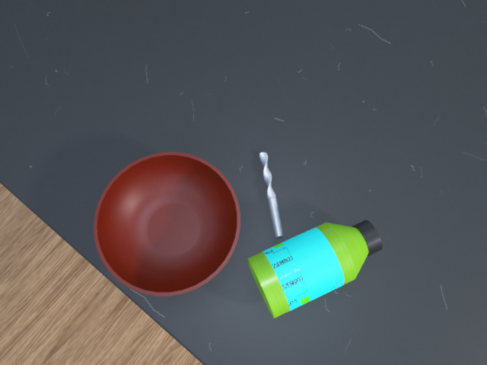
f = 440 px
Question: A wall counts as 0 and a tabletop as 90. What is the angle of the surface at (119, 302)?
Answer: 90°

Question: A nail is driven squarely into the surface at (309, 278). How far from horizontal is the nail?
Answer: 66°

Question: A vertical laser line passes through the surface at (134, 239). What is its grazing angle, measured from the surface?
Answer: 58°

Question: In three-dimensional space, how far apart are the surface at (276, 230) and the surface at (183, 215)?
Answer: 9.2 centimeters

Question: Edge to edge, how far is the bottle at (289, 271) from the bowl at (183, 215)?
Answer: 1.4 centimeters

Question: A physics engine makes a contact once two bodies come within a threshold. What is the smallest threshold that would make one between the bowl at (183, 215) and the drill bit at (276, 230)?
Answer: 4.0 centimeters

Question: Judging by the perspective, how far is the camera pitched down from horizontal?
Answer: 73°

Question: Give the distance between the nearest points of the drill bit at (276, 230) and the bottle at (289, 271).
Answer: 1.4 centimeters

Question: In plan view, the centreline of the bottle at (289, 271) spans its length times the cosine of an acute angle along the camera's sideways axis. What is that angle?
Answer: 25°

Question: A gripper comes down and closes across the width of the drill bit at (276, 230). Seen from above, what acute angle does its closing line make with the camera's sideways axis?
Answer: 8°

